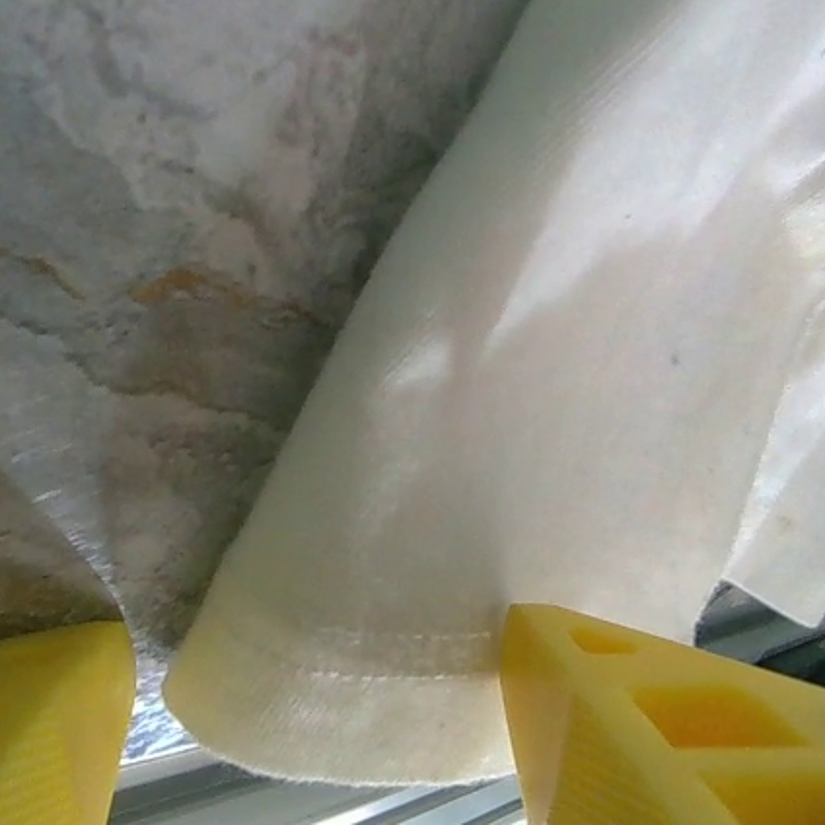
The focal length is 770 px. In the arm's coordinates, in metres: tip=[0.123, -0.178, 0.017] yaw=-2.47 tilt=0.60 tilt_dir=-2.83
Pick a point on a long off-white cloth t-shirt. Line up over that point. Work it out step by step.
Long off-white cloth t-shirt: pixel (604, 283)
Where the gripper would land: (312, 646)
Offset right in the picture ≈ 0.039 m
Offset up in the picture ≈ 0.038 m
Picture right, in the arm's axes = (cos(yaw), sin(yaw)) = (cos(-2.47), sin(-2.47)) = (-0.783, -0.622)
Picture up, in the arm's axes = (-sin(yaw), cos(yaw)) = (0.622, -0.783)
Move = offset right × picture right + offset up × picture up = 0.039 × (-0.783, -0.622) + 0.038 × (0.622, -0.783) = (-0.007, -0.054) m
New position = tip + move = (0.123, -0.178) + (-0.007, -0.054) = (0.116, -0.232) m
Length of the move = √((-0.007)² + (-0.054)²) = 0.054 m
Lined up to begin with (within 0.02 m)? 0.054 ≥ 0.02, so no
